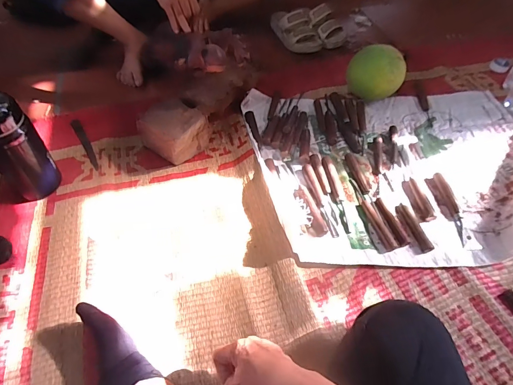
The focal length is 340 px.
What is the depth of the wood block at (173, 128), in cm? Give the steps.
Edge pixels: (147, 110), (204, 149)
True size ≈ 15.8 cm
Apparent size = √((204 − 147)² + (149 − 110)²) = 69 px
Depth = focal length × true size ÷ apparent size = 340 × 15.8 ÷ 69 = 77.9 cm
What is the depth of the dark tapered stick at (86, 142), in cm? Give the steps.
Edge pixels: (73, 119), (99, 170)
True size ≈ 13.7 cm
Apparent size = √((99 − 73)² + (170 − 119)²) = 57 px
Depth = focal length × true size ÷ apparent size = 340 × 13.7 ÷ 57 = 81.7 cm
